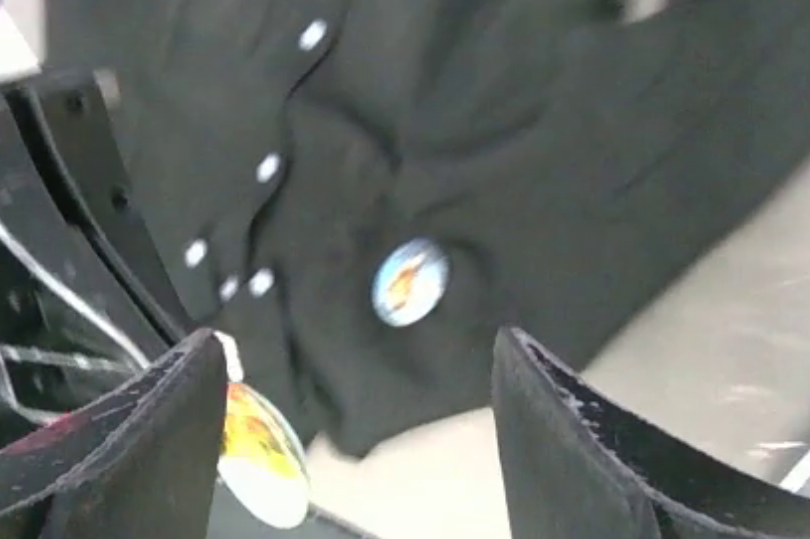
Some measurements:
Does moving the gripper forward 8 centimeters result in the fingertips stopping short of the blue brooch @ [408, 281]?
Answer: Yes
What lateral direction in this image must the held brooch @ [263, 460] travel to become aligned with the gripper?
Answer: right
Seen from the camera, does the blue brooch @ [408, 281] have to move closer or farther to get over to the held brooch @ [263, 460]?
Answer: closer
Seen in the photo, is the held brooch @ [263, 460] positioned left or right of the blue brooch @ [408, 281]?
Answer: left
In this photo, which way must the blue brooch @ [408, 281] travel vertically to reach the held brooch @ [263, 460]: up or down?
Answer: down
